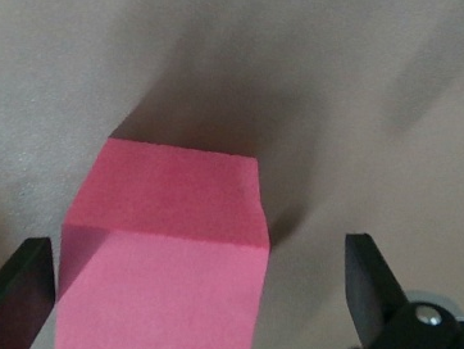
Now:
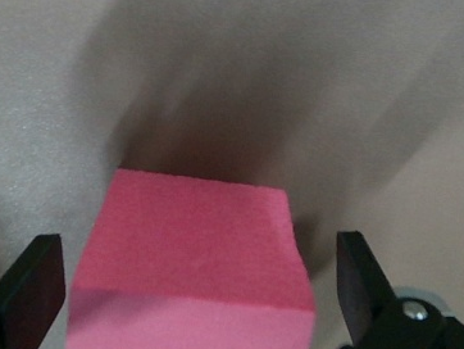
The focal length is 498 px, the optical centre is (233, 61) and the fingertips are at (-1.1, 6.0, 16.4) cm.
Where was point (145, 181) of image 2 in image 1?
[132, 148]
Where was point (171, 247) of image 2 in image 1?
[149, 198]
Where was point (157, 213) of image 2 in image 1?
[139, 172]
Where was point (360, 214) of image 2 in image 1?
[350, 195]
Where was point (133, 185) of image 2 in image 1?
[121, 150]
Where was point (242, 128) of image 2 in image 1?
[240, 112]
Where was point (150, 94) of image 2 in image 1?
[154, 80]
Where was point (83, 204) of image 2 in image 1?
[84, 170]
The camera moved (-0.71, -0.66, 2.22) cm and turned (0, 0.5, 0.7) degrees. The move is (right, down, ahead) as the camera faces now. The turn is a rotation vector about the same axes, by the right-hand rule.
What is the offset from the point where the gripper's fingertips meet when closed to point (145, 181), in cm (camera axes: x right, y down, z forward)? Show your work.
Same point in image 1: (132, 148)
Lens distortion: small
Corrected for the turn = (132, 148) rotated by (0, -0.5, -0.7) degrees = (129, 149)
Shift in y = 149 - 181 = -32 px
Pixels from centre = 149 - 61 = 88 px
Depth = (focal length * move down - pixels from centre * move ahead) / shift = (498 * (-0.66) - 88 * 2.22) / (-32) = (-328.68 - 195.36) / (-32) = -524.04 / (-32) = 16.4 cm
Right of the camera = (x - centre x) * depth / focal length = (145 - 233) * 16.4 / 498 = -2.9 cm
Down from the camera = (y - centre y) * depth / focal length = (181 - 61) * 16.4 / 498 = 4.0 cm
Offset = (right, down, depth) - fingertips = (-2.9, 4.0, 16.4) - (-1.1, 6.0, 16.4) = (-1.8, -2.0, 0.0) cm
Between the fingers? no
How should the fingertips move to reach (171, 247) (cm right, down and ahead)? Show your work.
Same point in image 1: (149, 198)
Lens distortion: small
Corrected for the turn = (149, 198) rotated by (0, -0.5, -0.7) degrees = (146, 199)
Shift in y = 199 - 247 = -48 px
Pixels from centre = 199 - 61 = 138 px
Depth = (focal length * move down - pixels from centre * move ahead) / shift = (498 * (-0.66) - 138 * 2.22) / (-48) = (-328.68 - 306.36) / (-48) = -635.04 / (-48) = 13.2 cm
Right of the camera = (x - centre x) * depth / focal length = (171 - 233) * 13.2 / 498 = -1.6 cm
Down from the camera = (y - centre y) * depth / focal length = (247 - 61) * 13.2 / 498 = 4.9 cm
Offset = (right, down, depth) - fingertips = (-1.6, 4.9, 13.2) - (-1.1, 6.0, 16.4) = (-0.5, -1.1, -3.2) cm
Between the fingers? maybe
